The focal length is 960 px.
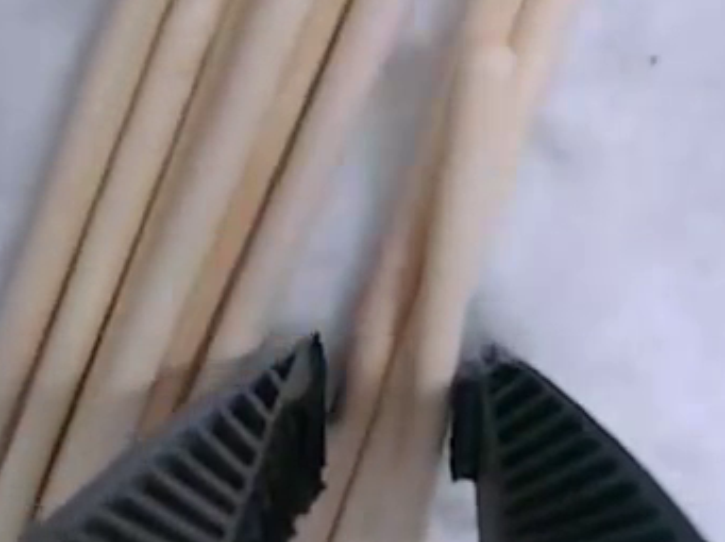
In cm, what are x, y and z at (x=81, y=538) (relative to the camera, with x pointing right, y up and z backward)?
(-2.6, -2.5, -9.3)

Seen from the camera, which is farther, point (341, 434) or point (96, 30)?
point (341, 434)

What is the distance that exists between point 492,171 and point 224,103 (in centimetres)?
3.1

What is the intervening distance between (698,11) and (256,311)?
6.1 centimetres

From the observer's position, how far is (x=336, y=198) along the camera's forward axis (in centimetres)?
11.3

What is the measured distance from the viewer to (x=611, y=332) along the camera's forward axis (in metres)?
0.12

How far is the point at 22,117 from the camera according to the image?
0.11m

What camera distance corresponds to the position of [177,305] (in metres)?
0.12

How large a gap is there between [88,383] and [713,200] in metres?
0.08

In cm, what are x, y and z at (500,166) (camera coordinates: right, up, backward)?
(1.5, 1.2, -10.7)

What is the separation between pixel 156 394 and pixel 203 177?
3.2cm

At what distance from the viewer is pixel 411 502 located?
133 millimetres

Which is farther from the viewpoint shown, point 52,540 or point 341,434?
point 341,434

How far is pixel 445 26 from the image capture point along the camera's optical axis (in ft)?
0.34

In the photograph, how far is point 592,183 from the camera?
0.11 m

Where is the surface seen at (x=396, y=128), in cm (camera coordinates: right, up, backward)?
(0.4, 1.6, -10.9)

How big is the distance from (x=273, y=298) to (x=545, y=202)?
3.5 centimetres

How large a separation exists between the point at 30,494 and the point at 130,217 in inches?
1.75

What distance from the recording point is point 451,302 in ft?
0.38

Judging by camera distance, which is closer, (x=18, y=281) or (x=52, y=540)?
(x=52, y=540)

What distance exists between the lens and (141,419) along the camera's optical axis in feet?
0.41
